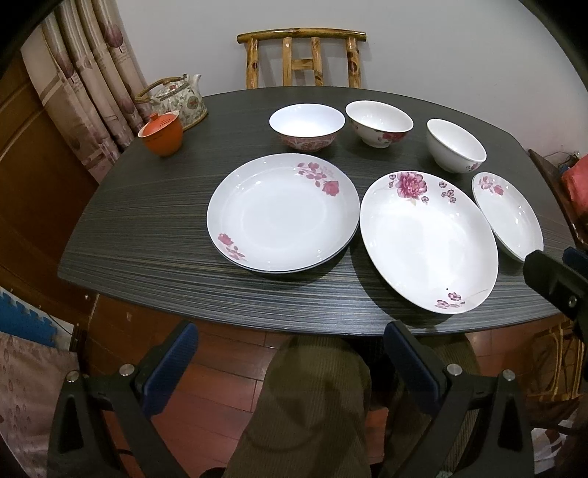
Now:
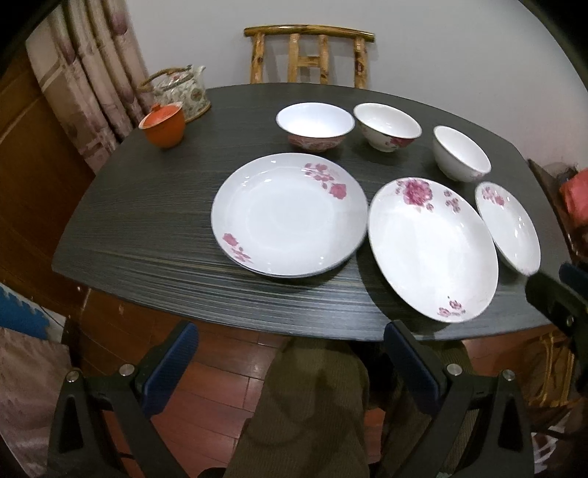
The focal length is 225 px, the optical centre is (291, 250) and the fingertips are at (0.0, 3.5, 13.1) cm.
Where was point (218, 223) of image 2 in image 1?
[213, 224]
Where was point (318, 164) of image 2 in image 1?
[311, 163]
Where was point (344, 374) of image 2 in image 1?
[344, 373]
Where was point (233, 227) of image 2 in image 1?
[228, 228]
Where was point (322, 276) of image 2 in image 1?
[315, 271]
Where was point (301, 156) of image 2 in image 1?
[294, 156]
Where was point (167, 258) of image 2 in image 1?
[166, 260]
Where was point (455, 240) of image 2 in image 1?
[451, 232]
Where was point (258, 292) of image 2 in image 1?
[253, 289]
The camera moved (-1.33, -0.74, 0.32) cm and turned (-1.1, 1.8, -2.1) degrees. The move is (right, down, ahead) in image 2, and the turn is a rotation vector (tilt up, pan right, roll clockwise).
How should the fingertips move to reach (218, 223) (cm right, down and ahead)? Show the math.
In image 1: (213, 224)
Lens distortion: too large to triangulate
Depth by eye ≈ 22.5 cm
Right of the camera ≈ -7.5 cm
Down from the camera ≈ -2.9 cm
Offset = (right, down, depth) − fingertips = (-7.5, -2.9, 22.5) − (0.0, 3.5, 13.1) = (-7.5, -6.4, 9.4) cm
Would the fingertips close on that exact spot? no
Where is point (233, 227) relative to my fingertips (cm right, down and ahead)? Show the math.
In image 1: (228, 228)
Lens distortion: small
Corrected for the turn = (228, 228) rotated by (1.1, -1.8, 2.1) degrees = (221, 221)
Disparity in x = 221 − 233 = -12 px
Pixels from centre = 221 − 291 = -70 px
Depth = (focal length × move right − pixels from centre × move ahead) / disparity = (225 × (-1.33) − (-70) × 0.32) / (-12) = (-299.25 − (-22.4)) / (-12) = -276.85 / (-12) = 23.1 cm
Right of the camera ≈ -6.1 cm
Down from the camera ≈ -2.4 cm
Offset = (right, down, depth) − fingertips = (-6.1, -2.4, 23.1) − (0.0, 3.5, 13.1) = (-6.1, -5.9, 10.0) cm
Would the fingertips close on that exact spot? no
